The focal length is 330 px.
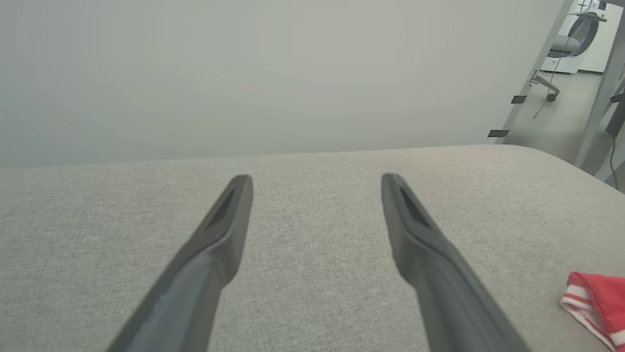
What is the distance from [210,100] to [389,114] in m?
0.375

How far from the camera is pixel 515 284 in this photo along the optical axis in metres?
0.276

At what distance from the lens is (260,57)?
553 millimetres

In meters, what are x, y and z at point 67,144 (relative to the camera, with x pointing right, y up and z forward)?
(-0.421, 0.054, 0.537)

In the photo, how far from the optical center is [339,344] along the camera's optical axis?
0.208 m

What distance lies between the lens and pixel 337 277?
0.822 feet

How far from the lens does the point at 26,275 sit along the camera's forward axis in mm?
208

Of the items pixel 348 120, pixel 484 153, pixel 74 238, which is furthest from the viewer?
pixel 348 120

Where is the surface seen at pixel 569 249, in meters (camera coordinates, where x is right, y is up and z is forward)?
(0.259, -0.074, 0.331)

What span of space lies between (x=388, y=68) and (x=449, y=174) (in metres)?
0.301

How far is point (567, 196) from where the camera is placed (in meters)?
0.437

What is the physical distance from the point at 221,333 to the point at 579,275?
28.7 centimetres

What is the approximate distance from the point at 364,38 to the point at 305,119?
0.609 ft

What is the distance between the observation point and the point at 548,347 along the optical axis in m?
0.232

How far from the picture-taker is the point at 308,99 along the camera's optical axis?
2.056 ft

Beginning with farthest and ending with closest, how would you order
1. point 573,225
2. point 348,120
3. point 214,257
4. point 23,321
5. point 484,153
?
1. point 348,120
2. point 484,153
3. point 573,225
4. point 23,321
5. point 214,257

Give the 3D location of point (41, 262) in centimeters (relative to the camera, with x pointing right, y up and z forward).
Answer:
(-18.9, -6.1, 21.9)

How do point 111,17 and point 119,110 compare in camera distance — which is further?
point 119,110

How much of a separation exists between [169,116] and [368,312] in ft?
1.590

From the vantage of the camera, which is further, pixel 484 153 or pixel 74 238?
pixel 484 153

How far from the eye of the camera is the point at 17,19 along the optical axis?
416 millimetres

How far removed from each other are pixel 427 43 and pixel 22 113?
0.721 m

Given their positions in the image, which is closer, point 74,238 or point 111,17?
point 74,238
